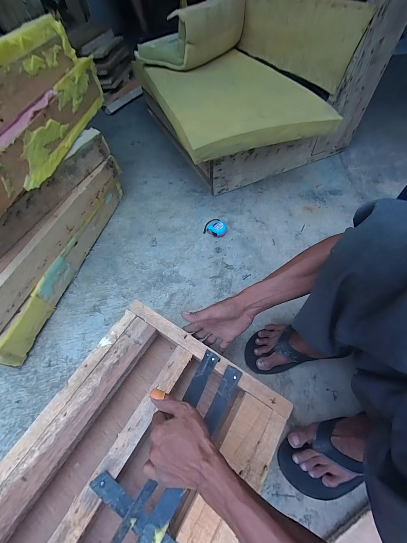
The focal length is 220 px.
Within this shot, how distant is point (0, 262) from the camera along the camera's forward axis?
1.918 ft

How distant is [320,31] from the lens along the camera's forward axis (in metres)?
0.76

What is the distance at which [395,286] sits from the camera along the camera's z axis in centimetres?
21.5

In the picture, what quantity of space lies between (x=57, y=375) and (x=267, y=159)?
1.04 m

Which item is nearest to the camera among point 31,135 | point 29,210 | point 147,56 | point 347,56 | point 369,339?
point 369,339

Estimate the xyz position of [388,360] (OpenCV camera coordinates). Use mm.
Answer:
(197, 95, 234)

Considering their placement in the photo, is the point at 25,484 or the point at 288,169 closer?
the point at 25,484

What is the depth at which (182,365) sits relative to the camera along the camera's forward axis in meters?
0.46

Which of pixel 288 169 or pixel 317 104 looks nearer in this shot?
pixel 317 104

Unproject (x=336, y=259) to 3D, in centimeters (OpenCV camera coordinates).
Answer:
(15.7, -1.4, 26.1)

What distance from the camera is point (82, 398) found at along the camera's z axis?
43.4cm

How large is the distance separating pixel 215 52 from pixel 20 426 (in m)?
1.46

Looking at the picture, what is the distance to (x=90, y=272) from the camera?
30.51 inches

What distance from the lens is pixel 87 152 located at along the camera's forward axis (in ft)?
2.44

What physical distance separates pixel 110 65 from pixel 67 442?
2097 millimetres

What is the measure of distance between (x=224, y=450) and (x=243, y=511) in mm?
153

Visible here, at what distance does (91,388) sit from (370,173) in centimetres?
124.3

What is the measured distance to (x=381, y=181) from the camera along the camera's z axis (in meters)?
0.90

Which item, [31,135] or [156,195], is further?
[156,195]

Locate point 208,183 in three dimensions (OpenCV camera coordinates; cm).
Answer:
(2.3, -37.6, 94.9)

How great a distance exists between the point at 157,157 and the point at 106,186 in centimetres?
42.4

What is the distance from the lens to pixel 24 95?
573mm

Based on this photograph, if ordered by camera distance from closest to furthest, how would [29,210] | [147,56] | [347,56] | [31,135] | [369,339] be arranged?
[369,339] → [31,135] → [29,210] → [347,56] → [147,56]
